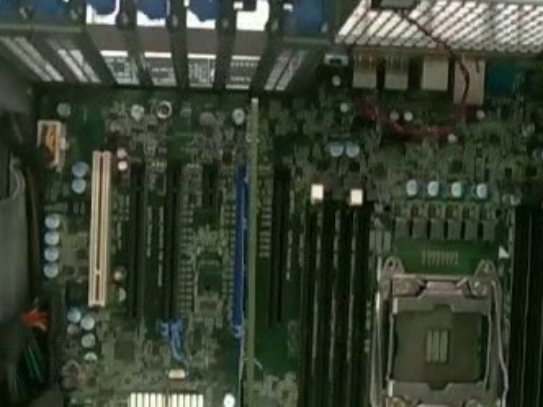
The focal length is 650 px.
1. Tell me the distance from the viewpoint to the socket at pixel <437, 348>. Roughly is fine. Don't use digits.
thirty-eight centimetres
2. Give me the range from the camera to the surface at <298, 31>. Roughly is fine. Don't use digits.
twenty-seven centimetres
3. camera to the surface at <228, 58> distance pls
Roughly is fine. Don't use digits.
thirty-one centimetres
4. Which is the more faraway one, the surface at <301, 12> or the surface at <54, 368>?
the surface at <54, 368>
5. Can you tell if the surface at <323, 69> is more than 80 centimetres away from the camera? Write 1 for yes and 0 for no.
0
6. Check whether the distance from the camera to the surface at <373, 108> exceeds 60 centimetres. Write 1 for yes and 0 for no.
0
